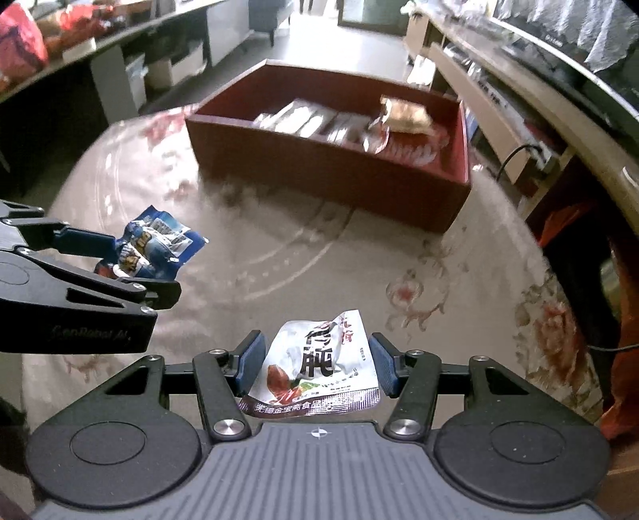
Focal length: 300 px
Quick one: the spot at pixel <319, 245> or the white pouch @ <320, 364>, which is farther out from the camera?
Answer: spot at pixel <319, 245>
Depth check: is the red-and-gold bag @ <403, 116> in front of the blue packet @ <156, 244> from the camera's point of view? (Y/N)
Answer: N.
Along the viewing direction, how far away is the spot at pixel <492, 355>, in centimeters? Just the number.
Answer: 21.0
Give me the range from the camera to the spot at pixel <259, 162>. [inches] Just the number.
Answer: 10.7
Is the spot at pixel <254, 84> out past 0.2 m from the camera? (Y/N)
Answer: Y.
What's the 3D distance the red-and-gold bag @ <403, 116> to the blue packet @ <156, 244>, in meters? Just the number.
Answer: 0.238
